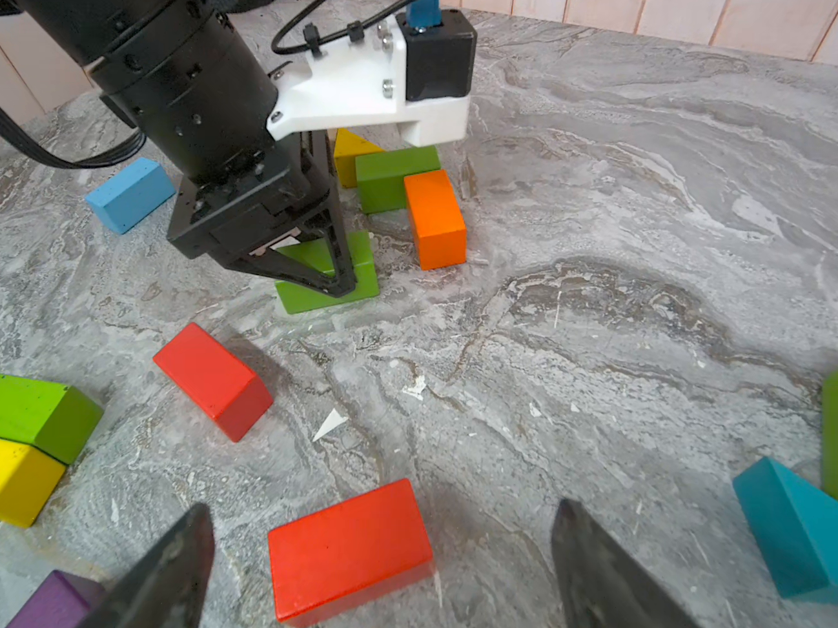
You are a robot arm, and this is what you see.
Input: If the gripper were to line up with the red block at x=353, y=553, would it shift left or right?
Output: Left.
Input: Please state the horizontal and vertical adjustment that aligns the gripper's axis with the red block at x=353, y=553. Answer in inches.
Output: 0.5 in to the left / 2.8 in down.
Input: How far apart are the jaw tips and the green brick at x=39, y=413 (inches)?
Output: Approx. 8.5 in.
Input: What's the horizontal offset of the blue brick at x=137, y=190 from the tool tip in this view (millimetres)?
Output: 203 mm to the left.
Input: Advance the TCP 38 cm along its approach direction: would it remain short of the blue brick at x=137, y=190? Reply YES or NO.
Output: NO.
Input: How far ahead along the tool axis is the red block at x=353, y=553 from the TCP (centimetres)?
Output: Approx. 4.0 cm.
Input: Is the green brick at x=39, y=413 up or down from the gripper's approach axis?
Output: Down.
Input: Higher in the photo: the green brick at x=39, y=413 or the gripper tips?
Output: The green brick at x=39, y=413.
